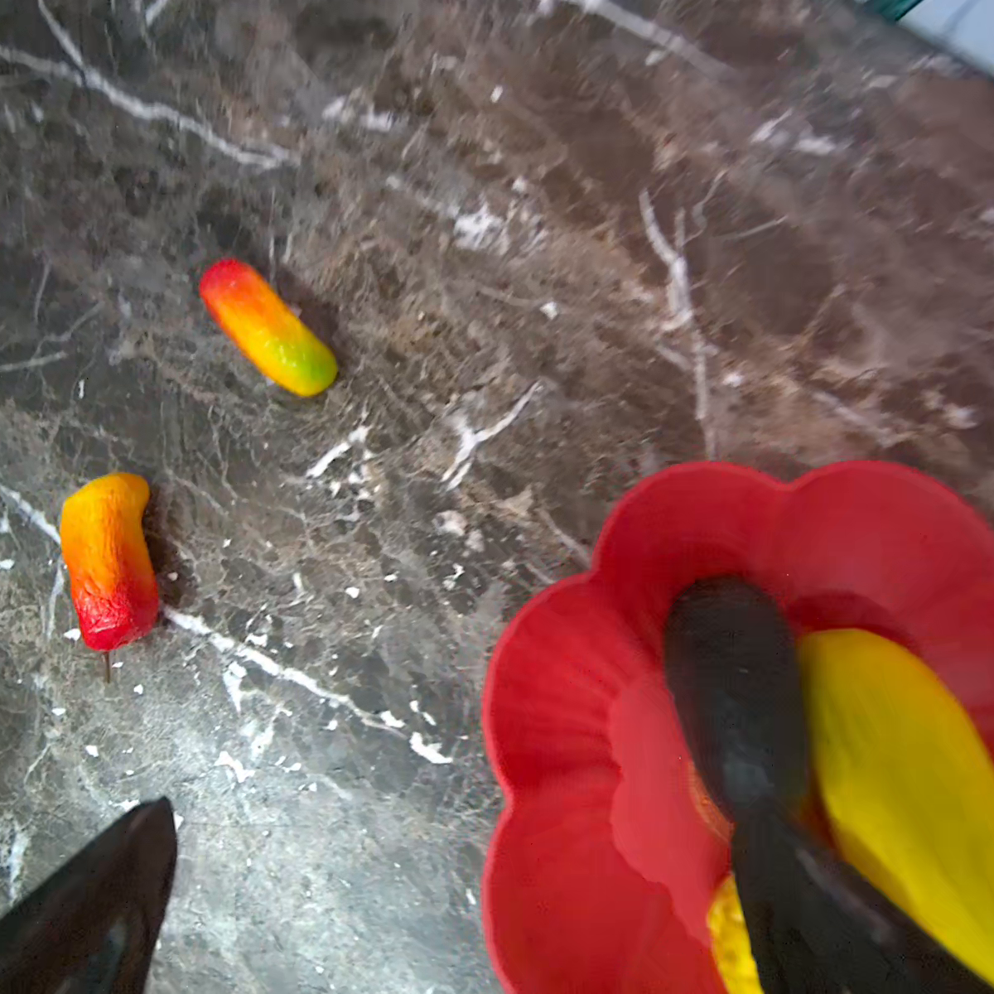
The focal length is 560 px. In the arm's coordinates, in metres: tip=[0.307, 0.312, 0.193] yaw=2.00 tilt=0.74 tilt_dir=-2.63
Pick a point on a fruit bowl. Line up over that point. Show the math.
Fruit bowl: pixel (867, 550)
Spot straight below the gripper: (473, 729)
Offset right in the image ≈ 0.171 m
Offset up in the image ≈ 0.071 m
Image right, in the arm's axes = (cos(yaw), sin(yaw)) = (cos(2.00), sin(2.00)) = (-0.416, 0.909)
Image up, in the arm's axes = (-sin(yaw), cos(yaw)) = (-0.909, -0.416)
Move = offset right × image right + offset up × image up = 0.171 × (-0.416, 0.909) + 0.071 × (-0.909, -0.416) = (-0.136, 0.126) m
Target = tip + move = (0.307, 0.312) + (-0.136, 0.126) = (0.171, 0.438) m
Distance to move = √((-0.136)² + 0.126²) = 0.185 m
Lined up before moving (within 0.02 m)? 0.185 ≥ 0.02, so no
